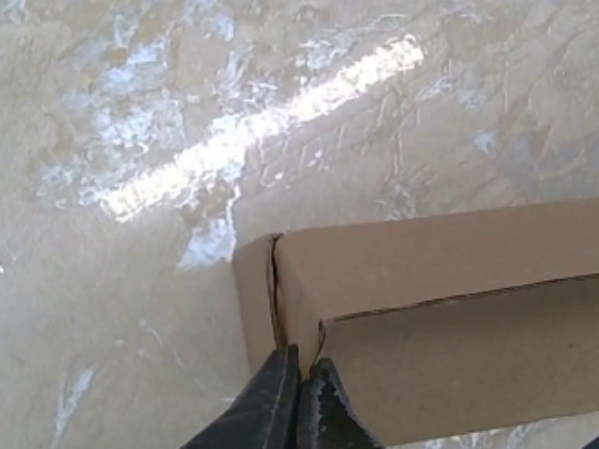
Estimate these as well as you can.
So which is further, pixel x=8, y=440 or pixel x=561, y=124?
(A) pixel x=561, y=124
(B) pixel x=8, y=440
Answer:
A
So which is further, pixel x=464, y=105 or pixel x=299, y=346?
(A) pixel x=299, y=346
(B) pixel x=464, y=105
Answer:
B
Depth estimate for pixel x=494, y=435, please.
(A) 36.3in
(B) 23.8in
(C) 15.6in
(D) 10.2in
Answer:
D
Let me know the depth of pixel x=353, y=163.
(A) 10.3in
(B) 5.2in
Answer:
A
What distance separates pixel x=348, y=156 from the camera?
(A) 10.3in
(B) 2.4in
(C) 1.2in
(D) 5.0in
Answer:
A
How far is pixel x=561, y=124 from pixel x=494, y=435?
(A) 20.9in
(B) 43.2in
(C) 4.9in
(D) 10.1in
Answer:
C
